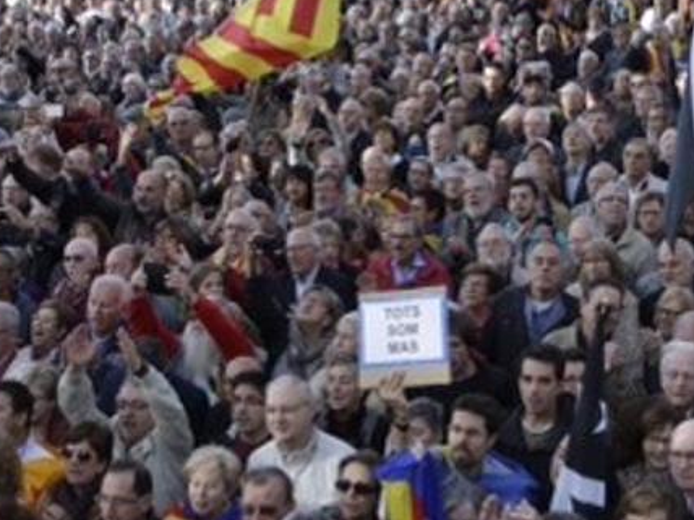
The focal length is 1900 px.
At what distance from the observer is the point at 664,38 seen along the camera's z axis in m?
16.2

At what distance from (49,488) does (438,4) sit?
15.9 metres

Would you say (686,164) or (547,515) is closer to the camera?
(547,515)

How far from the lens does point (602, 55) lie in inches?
658

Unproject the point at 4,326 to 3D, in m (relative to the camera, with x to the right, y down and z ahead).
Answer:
(-1.35, 0.26, 7.50)

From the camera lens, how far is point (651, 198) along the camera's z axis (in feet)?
30.9

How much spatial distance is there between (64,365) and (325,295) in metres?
1.10

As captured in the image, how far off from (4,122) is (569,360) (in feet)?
27.4

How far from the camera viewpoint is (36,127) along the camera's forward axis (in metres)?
12.5

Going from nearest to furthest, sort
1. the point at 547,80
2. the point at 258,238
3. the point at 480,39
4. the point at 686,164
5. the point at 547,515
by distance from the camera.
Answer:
1. the point at 547,515
2. the point at 686,164
3. the point at 258,238
4. the point at 547,80
5. the point at 480,39

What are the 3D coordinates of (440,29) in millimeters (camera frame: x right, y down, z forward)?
(922, -2275, 18749)

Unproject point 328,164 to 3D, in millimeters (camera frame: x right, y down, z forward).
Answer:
(-102, -527, 10459)

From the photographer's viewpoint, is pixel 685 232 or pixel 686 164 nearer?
pixel 686 164

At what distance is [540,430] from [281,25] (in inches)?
193

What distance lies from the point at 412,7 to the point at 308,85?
644 centimetres

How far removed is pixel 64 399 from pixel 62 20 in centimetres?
1669

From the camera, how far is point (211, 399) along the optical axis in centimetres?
755

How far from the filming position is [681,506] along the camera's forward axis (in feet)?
18.4

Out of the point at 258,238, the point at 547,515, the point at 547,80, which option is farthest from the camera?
the point at 547,80

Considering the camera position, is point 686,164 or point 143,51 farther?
point 143,51

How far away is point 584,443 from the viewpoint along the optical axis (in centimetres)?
563

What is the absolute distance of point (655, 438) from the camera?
6.04 metres

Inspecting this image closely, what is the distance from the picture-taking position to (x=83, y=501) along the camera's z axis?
608cm
